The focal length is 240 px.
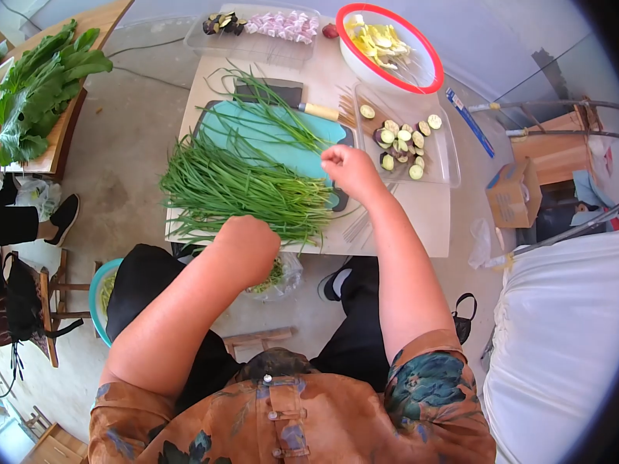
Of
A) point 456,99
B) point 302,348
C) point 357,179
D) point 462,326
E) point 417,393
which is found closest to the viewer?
point 417,393

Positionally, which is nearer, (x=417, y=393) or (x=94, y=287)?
(x=417, y=393)

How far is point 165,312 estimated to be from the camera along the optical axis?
0.216 m

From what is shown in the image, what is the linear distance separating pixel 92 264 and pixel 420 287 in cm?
104.4

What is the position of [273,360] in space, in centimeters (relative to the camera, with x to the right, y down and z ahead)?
(-6.9, 27.3, 44.7)

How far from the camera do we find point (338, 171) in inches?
15.28

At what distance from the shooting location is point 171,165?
456 mm

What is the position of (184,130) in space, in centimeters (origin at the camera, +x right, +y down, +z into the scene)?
(-29.0, -23.9, 46.7)

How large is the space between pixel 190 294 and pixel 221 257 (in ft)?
0.177

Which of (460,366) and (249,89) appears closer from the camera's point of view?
(460,366)

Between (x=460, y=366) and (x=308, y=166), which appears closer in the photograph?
(x=460, y=366)

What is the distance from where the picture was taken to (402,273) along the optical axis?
1.052 ft

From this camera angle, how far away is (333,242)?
1.847 ft

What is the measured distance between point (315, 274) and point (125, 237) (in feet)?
2.344

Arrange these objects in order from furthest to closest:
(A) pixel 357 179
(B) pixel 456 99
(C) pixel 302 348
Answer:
(B) pixel 456 99
(C) pixel 302 348
(A) pixel 357 179

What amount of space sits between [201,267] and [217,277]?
0.023 meters

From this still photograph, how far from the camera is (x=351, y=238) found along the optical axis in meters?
0.574

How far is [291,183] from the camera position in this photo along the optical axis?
1.582 ft

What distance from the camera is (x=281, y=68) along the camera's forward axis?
0.477m

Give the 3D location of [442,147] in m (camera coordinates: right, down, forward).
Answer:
(0.445, -0.269, 0.659)

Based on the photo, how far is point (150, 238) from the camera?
2.285 ft

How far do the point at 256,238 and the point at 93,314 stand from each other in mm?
734

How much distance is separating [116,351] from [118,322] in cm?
5.1
